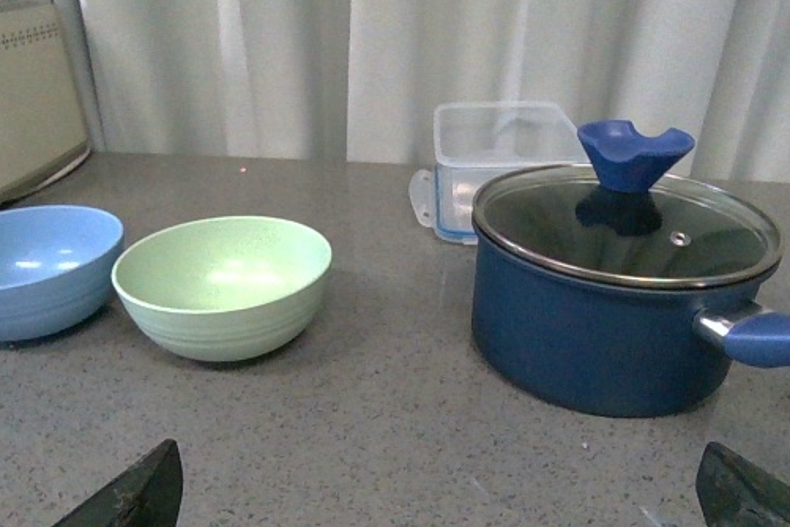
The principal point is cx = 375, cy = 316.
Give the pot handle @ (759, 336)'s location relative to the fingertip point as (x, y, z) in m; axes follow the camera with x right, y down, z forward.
(0.163, -0.014, 0.177)
